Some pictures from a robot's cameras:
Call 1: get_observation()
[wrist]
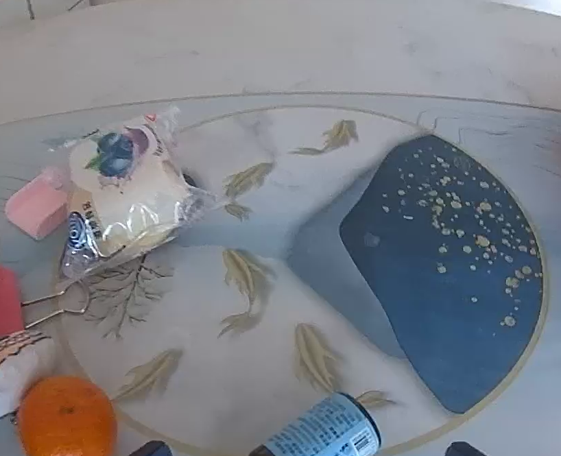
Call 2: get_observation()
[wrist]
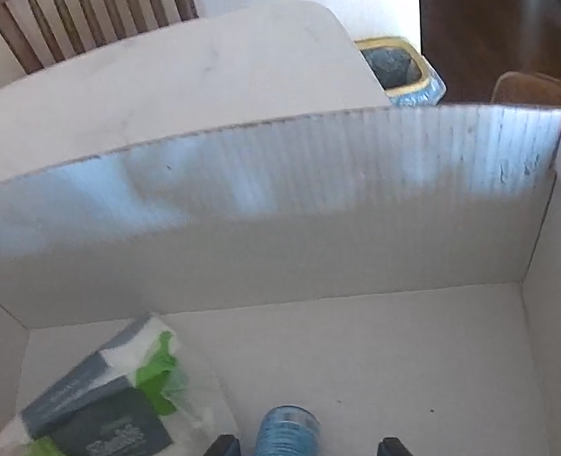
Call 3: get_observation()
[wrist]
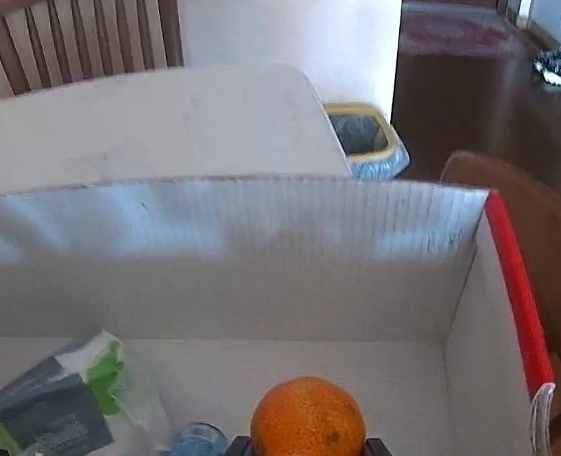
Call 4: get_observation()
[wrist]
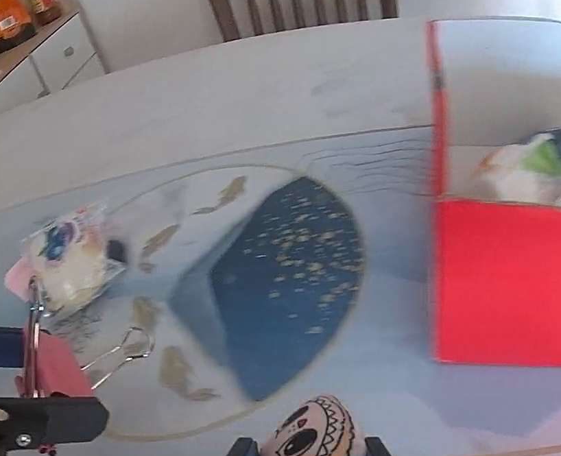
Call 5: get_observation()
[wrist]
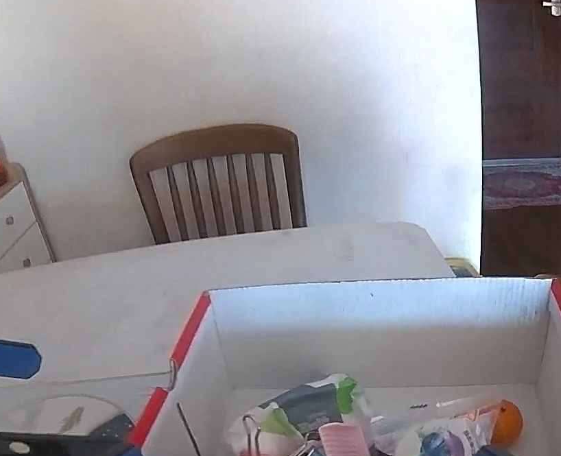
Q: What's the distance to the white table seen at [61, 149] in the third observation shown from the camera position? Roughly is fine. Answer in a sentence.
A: The camera is separated from the white table seen at [61, 149] in the third observation shown by 423mm.
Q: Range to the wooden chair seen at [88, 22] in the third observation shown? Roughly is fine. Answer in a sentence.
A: The camera sees the wooden chair seen at [88, 22] in the third observation shown at a depth of 1025mm.
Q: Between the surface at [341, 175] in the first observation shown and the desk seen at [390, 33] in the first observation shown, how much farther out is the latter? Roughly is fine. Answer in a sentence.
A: The depth gap between the surface at [341, 175] in the first observation shown and the farther desk seen at [390, 33] in the first observation shown is 166mm.
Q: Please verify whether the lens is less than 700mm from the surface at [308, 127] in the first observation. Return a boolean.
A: True
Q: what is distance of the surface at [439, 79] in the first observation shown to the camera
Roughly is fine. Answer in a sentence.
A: The camera sees the surface at [439, 79] in the first observation shown at a depth of 374mm.
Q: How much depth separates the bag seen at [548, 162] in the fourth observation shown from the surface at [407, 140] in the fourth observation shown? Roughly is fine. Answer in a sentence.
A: Subtracting the depth of the bag seen at [548, 162] in the fourth observation shown from that of the surface at [407, 140] in the fourth observation shown gives 131mm.
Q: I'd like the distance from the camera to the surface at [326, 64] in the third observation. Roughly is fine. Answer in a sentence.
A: The surface at [326, 64] in the third observation appears at a camera distance of 1202mm.
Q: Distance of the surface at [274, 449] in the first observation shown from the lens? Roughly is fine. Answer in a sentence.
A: From where the picture was taken, the surface at [274, 449] in the first observation shown is about 143mm away.
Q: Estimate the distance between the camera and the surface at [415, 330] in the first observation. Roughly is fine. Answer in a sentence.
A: The camera is separated from the surface at [415, 330] in the first observation by 201mm.
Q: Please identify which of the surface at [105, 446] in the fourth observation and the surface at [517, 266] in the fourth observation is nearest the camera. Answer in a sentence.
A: Between the surface at [105, 446] in the fourth observation and the surface at [517, 266] in the fourth observation, the one more in the foreground is the surface at [517, 266] in the fourth observation.
